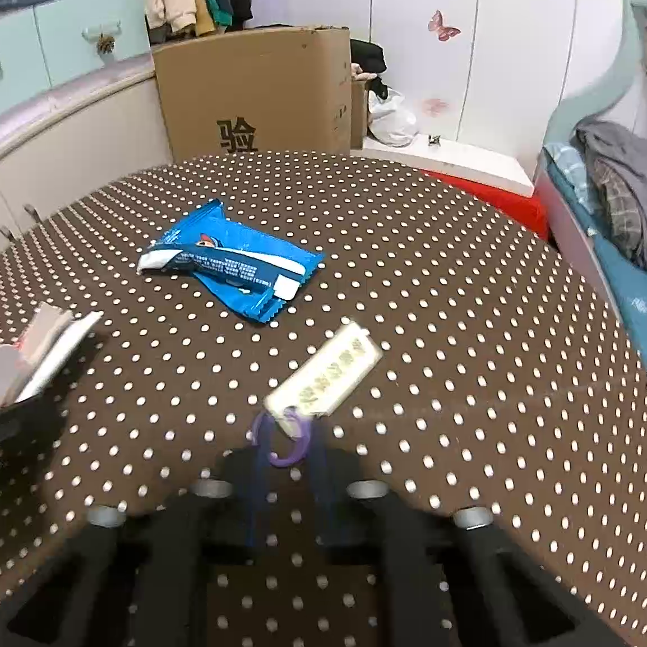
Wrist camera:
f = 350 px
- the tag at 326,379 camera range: 14.3 cm
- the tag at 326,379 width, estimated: 2.3 cm
